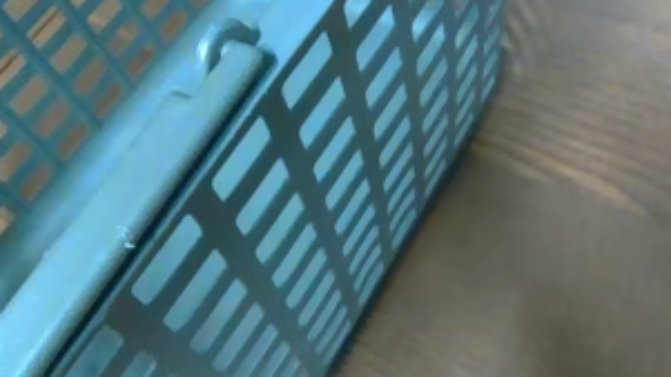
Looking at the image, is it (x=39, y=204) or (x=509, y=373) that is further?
(x=39, y=204)

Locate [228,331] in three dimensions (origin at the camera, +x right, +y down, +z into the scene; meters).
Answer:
(-0.036, 0.048, 0.249)

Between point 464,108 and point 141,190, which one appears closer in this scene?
point 141,190

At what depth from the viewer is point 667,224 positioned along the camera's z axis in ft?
1.362

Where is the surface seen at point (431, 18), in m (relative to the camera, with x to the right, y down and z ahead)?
(0.040, -0.070, 0.294)

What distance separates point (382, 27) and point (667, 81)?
289 mm

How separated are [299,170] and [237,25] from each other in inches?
3.06

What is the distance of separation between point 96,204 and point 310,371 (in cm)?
21.7

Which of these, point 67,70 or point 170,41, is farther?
point 170,41

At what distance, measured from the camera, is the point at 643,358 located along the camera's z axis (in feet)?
1.249

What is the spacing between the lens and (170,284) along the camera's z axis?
0.674ft

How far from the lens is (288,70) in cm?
18.4

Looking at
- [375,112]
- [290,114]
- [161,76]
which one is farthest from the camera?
[161,76]

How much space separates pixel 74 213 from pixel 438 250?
0.782 ft

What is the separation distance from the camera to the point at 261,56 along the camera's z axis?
175mm

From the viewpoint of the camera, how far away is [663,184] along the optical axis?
429mm

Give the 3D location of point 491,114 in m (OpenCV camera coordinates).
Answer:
(0.105, -0.050, 0.482)

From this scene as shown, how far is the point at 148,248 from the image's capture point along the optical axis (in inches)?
6.46

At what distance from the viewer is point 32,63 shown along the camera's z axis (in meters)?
0.445

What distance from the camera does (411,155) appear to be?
34.6 centimetres

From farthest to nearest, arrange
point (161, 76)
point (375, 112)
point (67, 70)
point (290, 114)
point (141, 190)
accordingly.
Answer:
point (161, 76) → point (67, 70) → point (375, 112) → point (290, 114) → point (141, 190)

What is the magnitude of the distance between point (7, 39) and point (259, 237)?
0.880 feet

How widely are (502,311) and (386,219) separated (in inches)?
4.18
